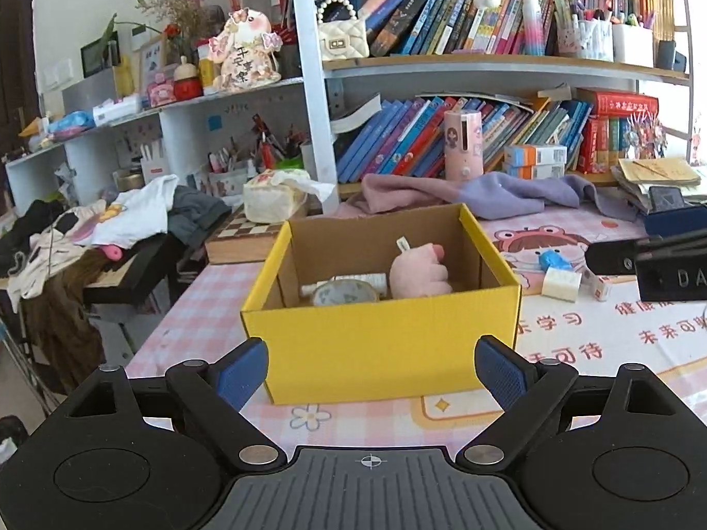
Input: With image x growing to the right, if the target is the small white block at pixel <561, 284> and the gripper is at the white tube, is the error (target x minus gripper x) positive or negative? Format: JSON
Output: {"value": "positive"}
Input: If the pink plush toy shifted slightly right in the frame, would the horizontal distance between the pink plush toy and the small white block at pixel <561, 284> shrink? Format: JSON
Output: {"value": "yes"}
